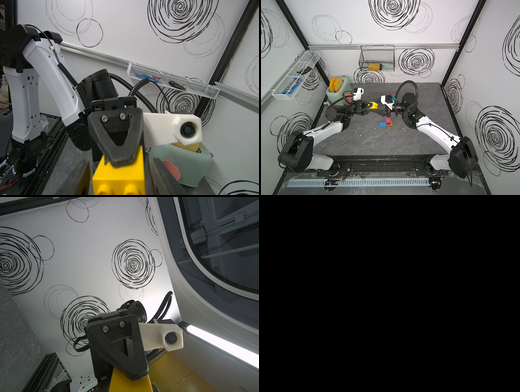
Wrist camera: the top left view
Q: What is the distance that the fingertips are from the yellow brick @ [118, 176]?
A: 22 mm
